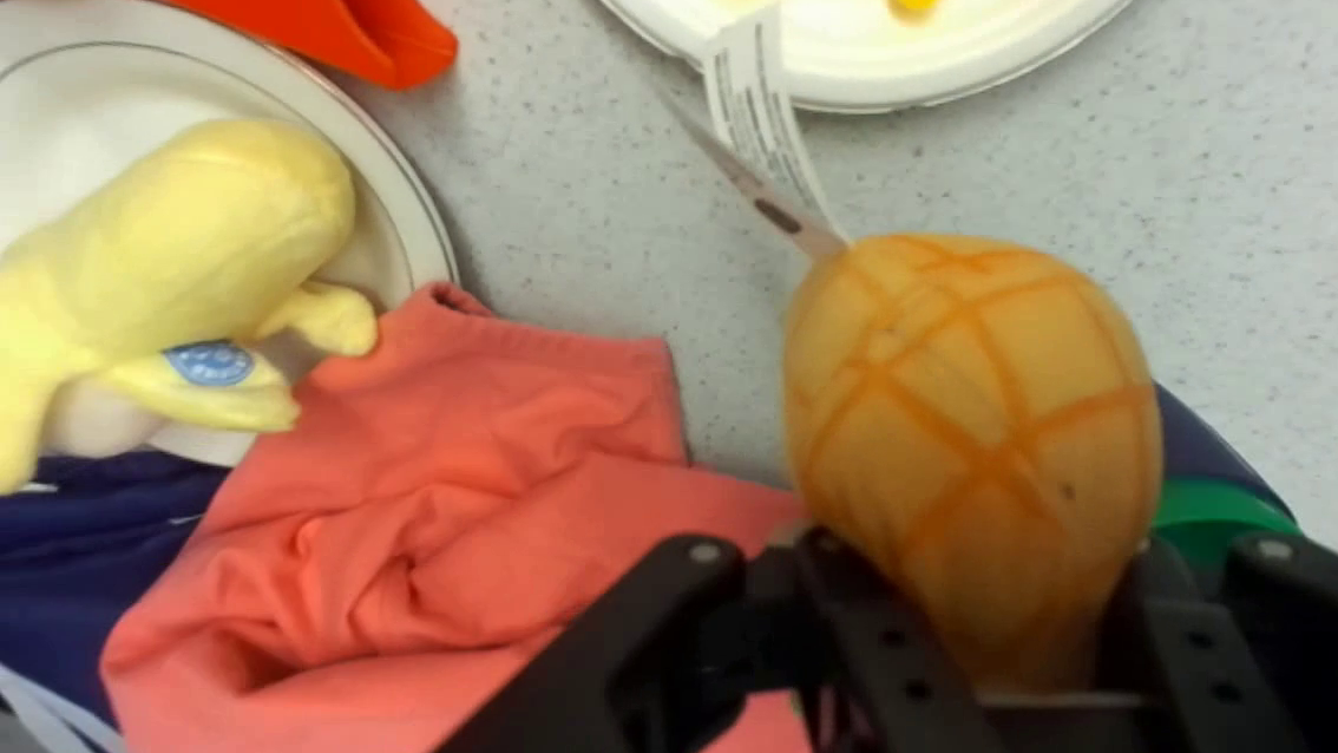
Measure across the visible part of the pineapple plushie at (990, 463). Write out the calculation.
Real size: about 5.4 cm
Edge pixels: (792, 463), (1161, 463)
Apparent size = 1161 - 792 = 369 px
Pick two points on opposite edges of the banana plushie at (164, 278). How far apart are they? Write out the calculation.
Real size: about 6.7 cm
Edge pixels: (138, 162), (198, 427)
Apparent size = sqrt((198 - 138)^2 + (427 - 162)^2) = 272 px
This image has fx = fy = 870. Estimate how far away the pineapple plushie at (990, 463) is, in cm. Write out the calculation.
Depth = focal length * real size / apparent size = 870 * 5.4 / 369 = 12.7 cm
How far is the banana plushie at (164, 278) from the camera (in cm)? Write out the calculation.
Depth = focal length * real size / apparent size = 870 * 6.7 / 272 = 21.4 cm
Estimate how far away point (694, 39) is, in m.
0.214
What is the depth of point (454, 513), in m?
0.287
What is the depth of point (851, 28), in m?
0.221
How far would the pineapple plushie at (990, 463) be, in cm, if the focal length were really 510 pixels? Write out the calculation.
Depth = focal length * real size / apparent size = 510 * 5.4 / 369 = 7.5 cm
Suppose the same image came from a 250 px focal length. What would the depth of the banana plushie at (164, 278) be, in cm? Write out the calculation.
Depth = focal length * real size / apparent size = 250 * 6.7 / 272 = 6.2 cm
